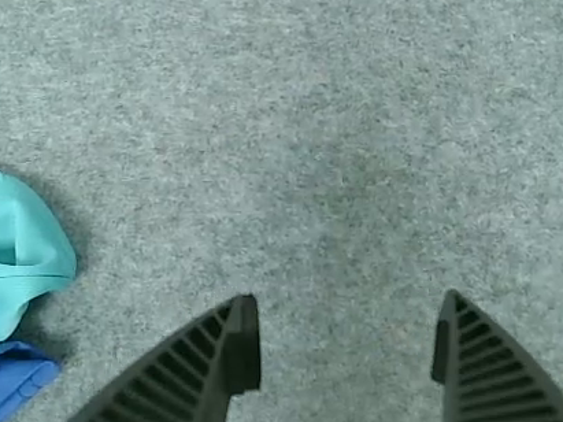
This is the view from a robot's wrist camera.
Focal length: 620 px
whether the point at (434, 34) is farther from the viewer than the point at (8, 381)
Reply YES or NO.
YES.
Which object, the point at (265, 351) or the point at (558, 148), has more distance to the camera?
The point at (558, 148).
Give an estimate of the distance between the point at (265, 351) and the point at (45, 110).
16.9 cm.
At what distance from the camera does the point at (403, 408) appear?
29.0 cm.
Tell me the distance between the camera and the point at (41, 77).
33.2 cm.
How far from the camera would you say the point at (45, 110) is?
32.6 cm.
